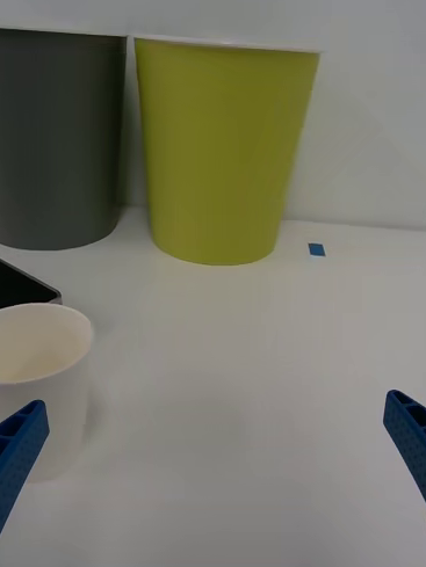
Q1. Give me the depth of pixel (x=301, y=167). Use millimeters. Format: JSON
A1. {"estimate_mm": 640}

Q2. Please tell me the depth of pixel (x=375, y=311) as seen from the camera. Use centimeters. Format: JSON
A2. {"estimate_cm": 45.7}

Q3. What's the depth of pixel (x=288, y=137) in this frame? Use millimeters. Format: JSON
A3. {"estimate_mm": 472}

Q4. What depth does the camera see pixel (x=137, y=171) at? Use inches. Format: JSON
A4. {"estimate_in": 25.2}

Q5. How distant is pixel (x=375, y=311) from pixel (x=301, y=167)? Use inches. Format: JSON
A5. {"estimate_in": 10.6}

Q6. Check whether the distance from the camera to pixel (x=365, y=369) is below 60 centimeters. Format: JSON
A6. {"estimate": true}

